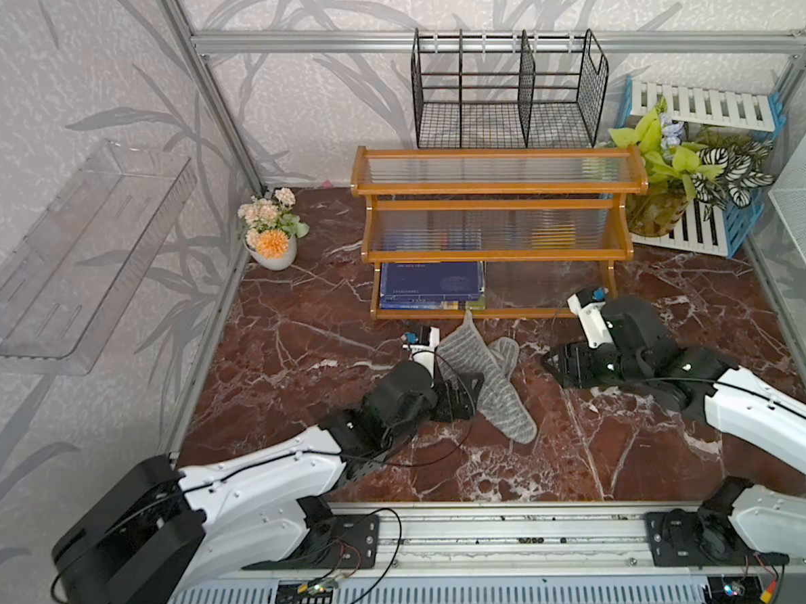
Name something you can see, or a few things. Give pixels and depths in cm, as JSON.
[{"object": "green potted plant", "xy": [681, 170], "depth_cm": 92.7}, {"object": "black wire mesh organizer", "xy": [472, 90], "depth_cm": 107.3}, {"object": "white and blue slatted crate", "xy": [759, 118], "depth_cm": 97.5}, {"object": "flower pot with orange flowers", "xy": [271, 230], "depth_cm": 99.3}, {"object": "blue book", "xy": [460, 286], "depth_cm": 99.5}]
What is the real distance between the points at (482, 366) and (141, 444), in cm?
59.0
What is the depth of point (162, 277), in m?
0.92
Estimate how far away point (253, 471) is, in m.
0.51
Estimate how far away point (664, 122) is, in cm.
93.7
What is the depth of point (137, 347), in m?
0.85
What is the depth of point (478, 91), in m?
1.07
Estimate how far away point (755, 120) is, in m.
0.97
